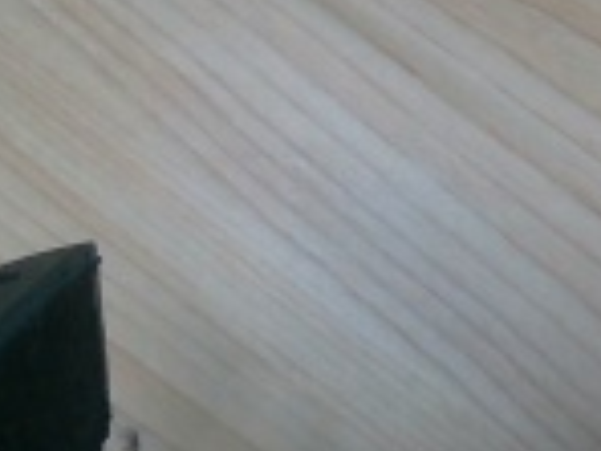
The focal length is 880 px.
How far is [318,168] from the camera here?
0.486ft

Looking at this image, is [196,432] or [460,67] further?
[460,67]

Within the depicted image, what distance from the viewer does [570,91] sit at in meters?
0.153

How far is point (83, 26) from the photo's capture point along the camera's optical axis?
172 mm

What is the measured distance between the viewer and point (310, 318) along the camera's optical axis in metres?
0.133

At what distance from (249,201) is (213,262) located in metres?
0.013

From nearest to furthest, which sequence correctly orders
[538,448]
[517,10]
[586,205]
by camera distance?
[538,448] < [586,205] < [517,10]

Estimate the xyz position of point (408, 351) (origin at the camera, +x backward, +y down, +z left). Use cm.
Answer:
(-12.8, 1.9, -1.6)

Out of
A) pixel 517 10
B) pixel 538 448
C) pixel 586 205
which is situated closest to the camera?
pixel 538 448

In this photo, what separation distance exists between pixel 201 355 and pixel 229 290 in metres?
0.011

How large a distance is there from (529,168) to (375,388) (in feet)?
0.153

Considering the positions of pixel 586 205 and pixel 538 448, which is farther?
pixel 586 205

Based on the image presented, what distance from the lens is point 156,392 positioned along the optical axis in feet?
0.421

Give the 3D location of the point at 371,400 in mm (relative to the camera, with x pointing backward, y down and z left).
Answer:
(-125, 25, -10)

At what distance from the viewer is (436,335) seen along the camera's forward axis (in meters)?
0.129

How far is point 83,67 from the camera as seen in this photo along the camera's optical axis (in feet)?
0.544

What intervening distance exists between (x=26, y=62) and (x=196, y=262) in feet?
0.186

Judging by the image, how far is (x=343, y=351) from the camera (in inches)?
5.09

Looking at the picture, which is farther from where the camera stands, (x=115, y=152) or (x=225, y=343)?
(x=115, y=152)

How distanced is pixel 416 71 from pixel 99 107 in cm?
5.7

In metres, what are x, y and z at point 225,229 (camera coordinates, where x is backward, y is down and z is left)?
(-0.143, 0.001, 0.012)

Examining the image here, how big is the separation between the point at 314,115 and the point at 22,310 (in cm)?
8.4

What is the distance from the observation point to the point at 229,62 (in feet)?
0.537
